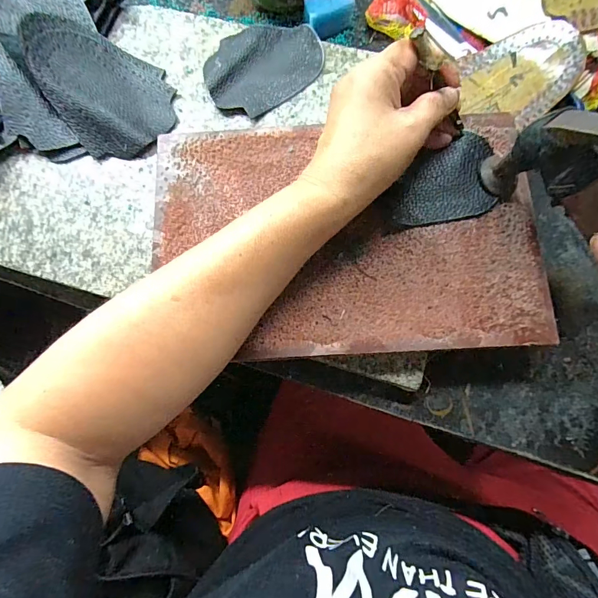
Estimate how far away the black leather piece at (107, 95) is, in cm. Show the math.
Edge pixels: (31, 13), (140, 154)
Physical size ≈ 14.8 cm
Apparent size = √((140 − 31)² + (154 − 13)²) = 178 px
Focal length ≈ 390 px
Depth = focal length × physical size / apparent size = 390 × 14.8 / 178 = 32.4 cm
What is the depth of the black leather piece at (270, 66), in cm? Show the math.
Edge pixels: (203, 68), (322, 68)
Physical size ≈ 10.6 cm
Apparent size = 322 − 203 = 119 px
Depth = focal length × physical size / apparent size = 390 × 10.6 / 119 = 34.7 cm
